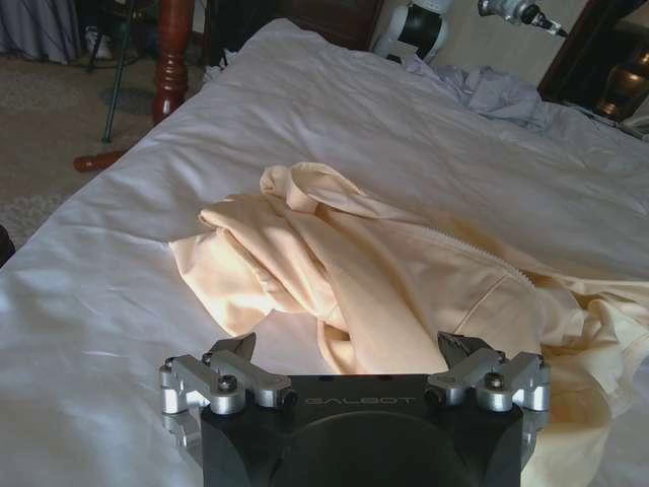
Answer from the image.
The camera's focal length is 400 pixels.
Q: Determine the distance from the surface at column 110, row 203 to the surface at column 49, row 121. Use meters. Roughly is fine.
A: 1.7 m
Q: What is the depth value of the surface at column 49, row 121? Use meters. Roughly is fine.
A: 1.7 m
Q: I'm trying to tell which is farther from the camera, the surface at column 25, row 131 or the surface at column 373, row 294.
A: the surface at column 25, row 131
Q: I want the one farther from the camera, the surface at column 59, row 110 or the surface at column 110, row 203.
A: the surface at column 59, row 110
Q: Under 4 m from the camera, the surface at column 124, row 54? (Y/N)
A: Y
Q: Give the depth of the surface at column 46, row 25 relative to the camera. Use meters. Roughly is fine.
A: 2.1 m
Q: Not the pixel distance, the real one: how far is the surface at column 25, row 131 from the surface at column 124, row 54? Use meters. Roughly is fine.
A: 0.5 m
